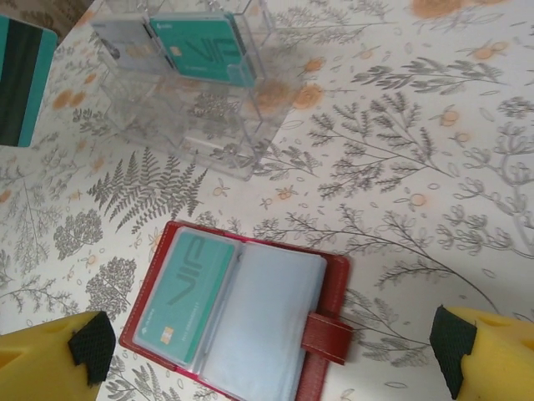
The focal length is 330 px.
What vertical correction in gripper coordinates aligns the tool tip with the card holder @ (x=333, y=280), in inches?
The gripper's vertical error to the card holder @ (x=333, y=280), expressed in its own frame, is 2.4 inches down.
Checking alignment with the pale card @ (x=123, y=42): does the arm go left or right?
With respect to the fingers, the pale card @ (x=123, y=42) is located on the left.
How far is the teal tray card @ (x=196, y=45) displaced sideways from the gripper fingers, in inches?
Lining my fingers up with the teal tray card @ (x=196, y=45) takes a sideways move of 2.2 inches left.
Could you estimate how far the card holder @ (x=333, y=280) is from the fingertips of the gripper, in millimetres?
The Euclidean distance from the gripper fingertips to the card holder @ (x=333, y=280) is 122 millimetres.
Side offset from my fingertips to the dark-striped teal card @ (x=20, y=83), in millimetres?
Seen from the wrist camera, the dark-striped teal card @ (x=20, y=83) is offset from the fingertips by 130 millimetres left.
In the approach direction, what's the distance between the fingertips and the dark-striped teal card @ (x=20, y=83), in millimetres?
In the gripper's forward direction, the gap from the tips to the dark-striped teal card @ (x=20, y=83) measures 108 millimetres.
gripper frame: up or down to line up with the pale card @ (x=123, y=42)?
For pointing at the pale card @ (x=123, y=42), the required vertical shift in the tool frame is up.
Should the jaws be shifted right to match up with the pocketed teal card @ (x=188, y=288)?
No.
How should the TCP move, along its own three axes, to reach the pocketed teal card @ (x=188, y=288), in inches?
In gripper coordinates, the offset from the fingertips to the pocketed teal card @ (x=188, y=288) is 2.4 inches left, 3.6 inches down and 4.8 inches forward.
